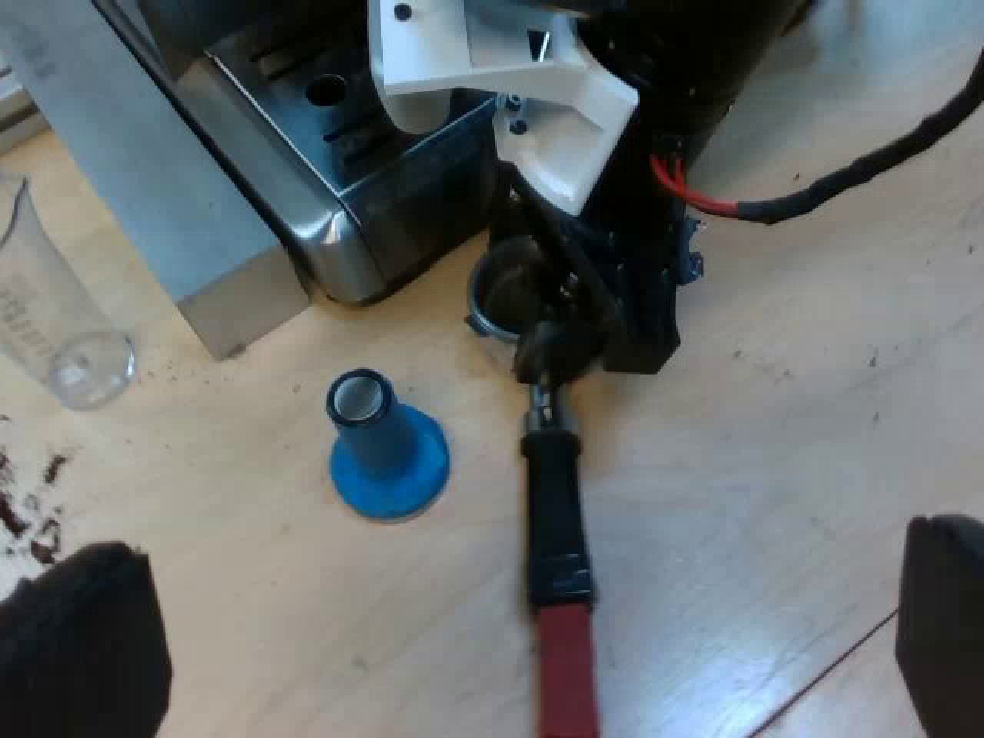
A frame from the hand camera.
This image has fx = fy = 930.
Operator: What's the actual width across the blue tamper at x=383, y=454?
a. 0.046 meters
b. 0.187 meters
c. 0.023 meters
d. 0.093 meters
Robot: a. 0.046 meters
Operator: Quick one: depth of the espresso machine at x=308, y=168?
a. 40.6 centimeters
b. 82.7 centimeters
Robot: a. 40.6 centimeters
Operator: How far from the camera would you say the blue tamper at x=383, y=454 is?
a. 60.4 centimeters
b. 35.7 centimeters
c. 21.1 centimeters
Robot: b. 35.7 centimeters
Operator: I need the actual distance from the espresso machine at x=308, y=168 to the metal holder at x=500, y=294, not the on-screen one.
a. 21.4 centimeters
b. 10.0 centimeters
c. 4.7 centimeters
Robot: b. 10.0 centimeters
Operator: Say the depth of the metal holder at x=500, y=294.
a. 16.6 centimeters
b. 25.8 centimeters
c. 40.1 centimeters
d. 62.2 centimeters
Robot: c. 40.1 centimeters
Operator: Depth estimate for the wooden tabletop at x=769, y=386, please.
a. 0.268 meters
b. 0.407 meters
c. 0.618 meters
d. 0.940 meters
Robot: b. 0.407 meters
